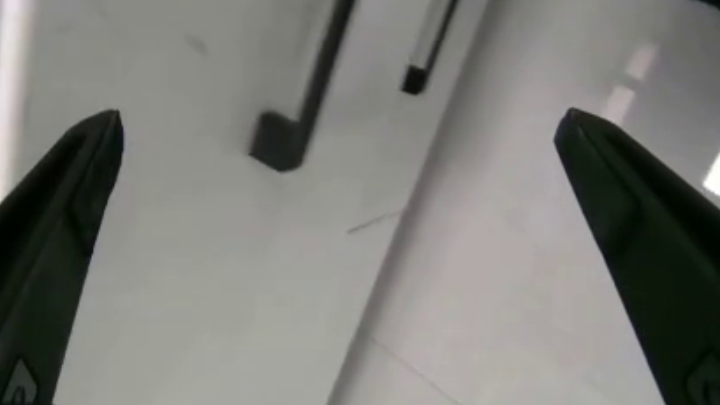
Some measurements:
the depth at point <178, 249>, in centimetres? roughly 30.8 centimetres
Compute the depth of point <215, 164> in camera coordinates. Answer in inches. roughly 11.7 inches
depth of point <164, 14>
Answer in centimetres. roughly 23.6 centimetres
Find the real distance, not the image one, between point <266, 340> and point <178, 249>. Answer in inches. roughly 5.9 inches
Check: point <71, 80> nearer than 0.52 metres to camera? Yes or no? yes
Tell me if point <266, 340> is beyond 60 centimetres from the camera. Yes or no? no
